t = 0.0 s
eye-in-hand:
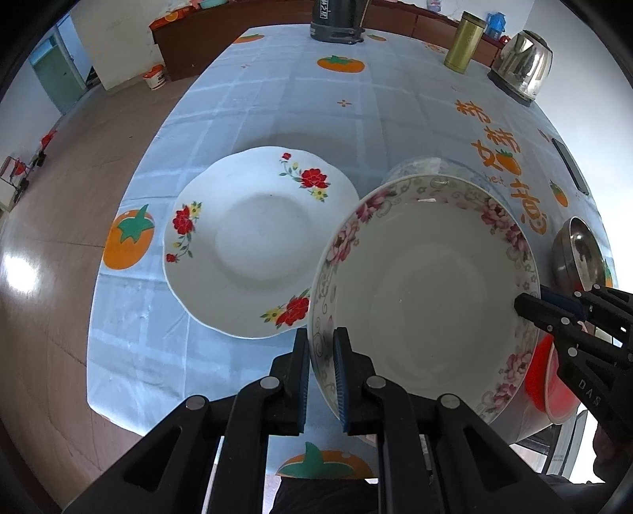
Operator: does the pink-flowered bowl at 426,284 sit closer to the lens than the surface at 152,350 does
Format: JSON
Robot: {"result": true}
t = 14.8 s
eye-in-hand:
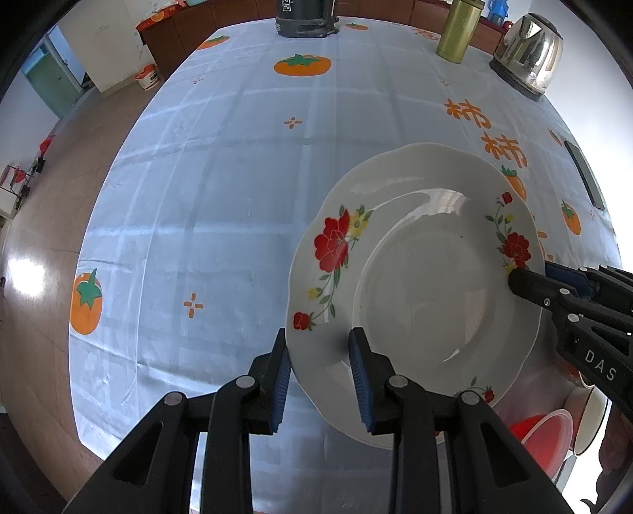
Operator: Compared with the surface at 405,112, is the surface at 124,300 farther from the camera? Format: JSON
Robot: {"result": false}
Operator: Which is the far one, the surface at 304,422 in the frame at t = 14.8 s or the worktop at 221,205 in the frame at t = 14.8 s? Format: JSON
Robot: {"result": "worktop at 221,205 in the frame at t = 14.8 s"}
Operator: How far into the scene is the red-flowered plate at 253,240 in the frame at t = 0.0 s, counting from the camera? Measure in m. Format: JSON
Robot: {"result_m": 0.215}
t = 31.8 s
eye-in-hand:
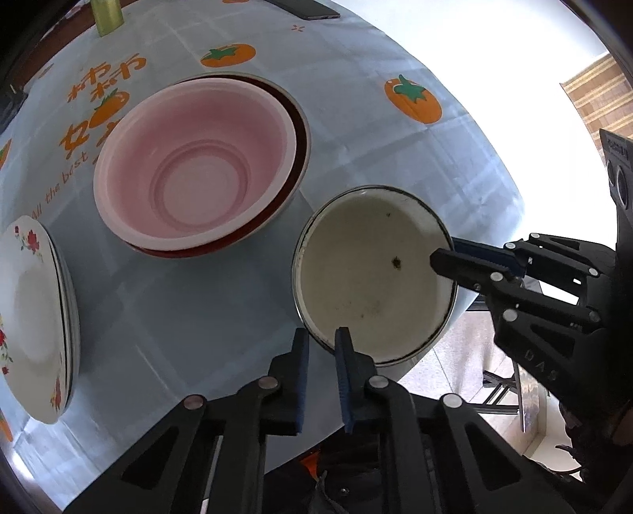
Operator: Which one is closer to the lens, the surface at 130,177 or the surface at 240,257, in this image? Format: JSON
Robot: {"result": "surface at 130,177"}
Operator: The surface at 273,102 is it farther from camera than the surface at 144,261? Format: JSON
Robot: {"result": false}
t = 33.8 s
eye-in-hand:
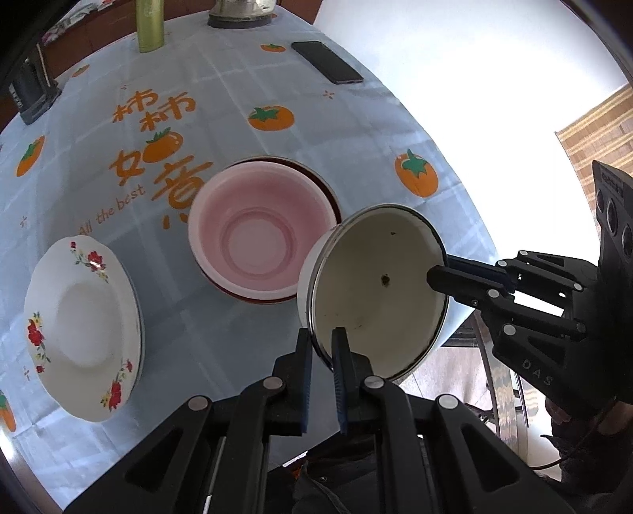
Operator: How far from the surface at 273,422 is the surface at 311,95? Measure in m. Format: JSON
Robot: {"result_m": 0.399}
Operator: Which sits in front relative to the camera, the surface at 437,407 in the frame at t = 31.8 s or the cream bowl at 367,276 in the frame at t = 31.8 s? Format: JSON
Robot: {"result": "surface at 437,407 in the frame at t = 31.8 s"}
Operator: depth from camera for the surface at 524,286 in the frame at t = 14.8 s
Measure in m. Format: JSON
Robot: {"result_m": 0.116}
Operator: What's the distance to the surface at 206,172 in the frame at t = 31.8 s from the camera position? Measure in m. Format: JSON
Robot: {"result_m": 0.150}
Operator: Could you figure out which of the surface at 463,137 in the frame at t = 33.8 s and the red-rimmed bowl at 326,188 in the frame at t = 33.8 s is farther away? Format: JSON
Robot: {"result": "surface at 463,137 in the frame at t = 33.8 s"}
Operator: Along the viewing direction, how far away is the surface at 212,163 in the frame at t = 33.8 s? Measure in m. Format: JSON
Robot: {"result_m": 0.239}
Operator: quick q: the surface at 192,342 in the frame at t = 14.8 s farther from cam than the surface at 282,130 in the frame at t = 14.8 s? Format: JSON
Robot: {"result": false}
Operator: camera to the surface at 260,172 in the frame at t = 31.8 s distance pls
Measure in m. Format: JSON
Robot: {"result_m": 0.140}
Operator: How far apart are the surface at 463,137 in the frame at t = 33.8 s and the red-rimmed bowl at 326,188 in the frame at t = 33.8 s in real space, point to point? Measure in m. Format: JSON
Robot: {"result_m": 0.562}
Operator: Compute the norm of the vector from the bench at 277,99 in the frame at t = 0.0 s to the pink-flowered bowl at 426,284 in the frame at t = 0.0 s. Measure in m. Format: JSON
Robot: {"result_m": 0.322}
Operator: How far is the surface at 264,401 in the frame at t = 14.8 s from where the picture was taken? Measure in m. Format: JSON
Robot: {"result_m": 0.070}
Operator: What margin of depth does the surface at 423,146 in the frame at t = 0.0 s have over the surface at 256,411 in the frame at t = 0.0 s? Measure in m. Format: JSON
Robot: {"result_m": 0.200}
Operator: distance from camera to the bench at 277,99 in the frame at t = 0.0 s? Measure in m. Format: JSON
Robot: {"result_m": 0.285}
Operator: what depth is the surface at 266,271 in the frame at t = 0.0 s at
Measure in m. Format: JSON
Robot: {"result_m": 0.207}
